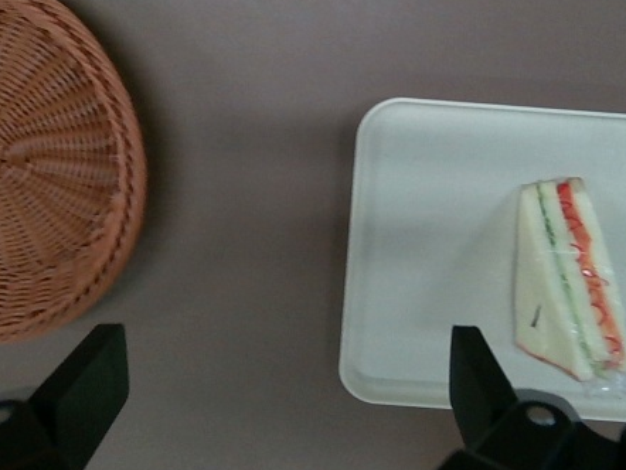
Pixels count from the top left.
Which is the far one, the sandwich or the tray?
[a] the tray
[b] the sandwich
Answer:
a
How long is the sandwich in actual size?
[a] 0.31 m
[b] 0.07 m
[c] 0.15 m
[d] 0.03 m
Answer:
c
